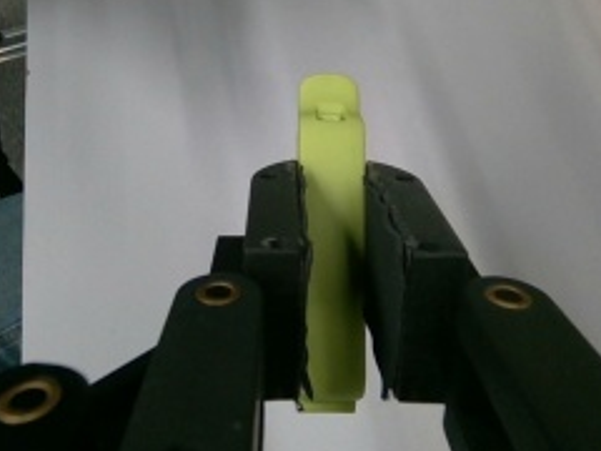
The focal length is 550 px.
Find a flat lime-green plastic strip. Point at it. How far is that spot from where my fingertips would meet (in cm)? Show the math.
Where the fingertips would meet: at (320, 197), depth ≈ 11.2 cm
Flat lime-green plastic strip: at (331, 241), depth ≈ 9.1 cm
Forward = object depth − fingertip depth = 9.1 − 11.2 = -2.1 cm
Right of the fingertips ≈ 0.0 cm
Down from the fingertips ≈ 0.6 cm
Straight-line distance = √(forward² + right² + down²) = √((-2.1)² + 0.0² + 0.6²) = 2.2 cm
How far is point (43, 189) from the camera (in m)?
0.278
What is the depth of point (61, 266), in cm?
25.8
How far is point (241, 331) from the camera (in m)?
0.061
